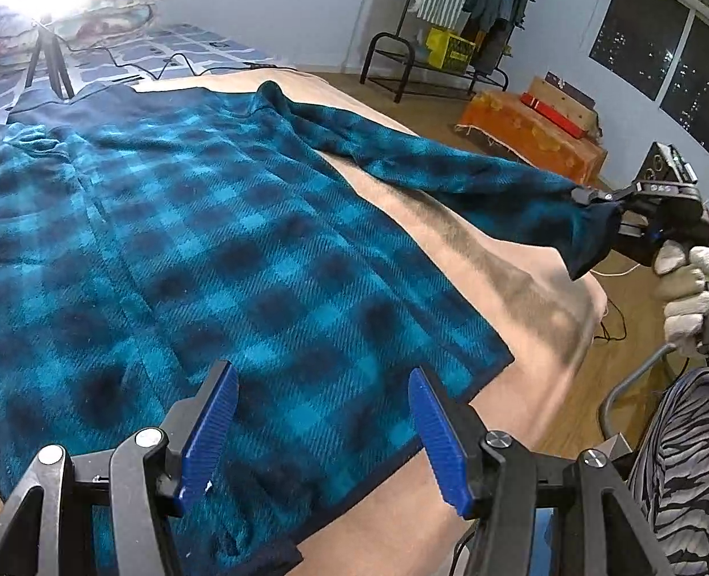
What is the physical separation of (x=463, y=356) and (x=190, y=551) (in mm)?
225

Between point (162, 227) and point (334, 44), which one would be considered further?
point (334, 44)

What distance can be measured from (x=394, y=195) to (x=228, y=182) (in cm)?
19.1

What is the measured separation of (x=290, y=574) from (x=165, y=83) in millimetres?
734

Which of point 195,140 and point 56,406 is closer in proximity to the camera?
point 56,406

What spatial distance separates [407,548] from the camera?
6.65 inches

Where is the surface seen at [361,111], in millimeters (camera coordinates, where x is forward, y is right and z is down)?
(630, 19, -343)

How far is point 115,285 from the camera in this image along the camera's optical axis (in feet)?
0.645

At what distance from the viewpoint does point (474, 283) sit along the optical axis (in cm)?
34.1

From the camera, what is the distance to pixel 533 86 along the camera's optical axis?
1.805 m

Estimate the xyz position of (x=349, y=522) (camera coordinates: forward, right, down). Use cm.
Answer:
(17.3, 0.0, 13.5)

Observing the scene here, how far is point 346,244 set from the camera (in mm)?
295

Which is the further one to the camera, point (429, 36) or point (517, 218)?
point (429, 36)

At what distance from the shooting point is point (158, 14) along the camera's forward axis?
81.8 centimetres

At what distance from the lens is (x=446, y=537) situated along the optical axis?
17.9 centimetres

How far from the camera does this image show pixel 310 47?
2.008 metres

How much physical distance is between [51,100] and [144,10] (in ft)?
2.651
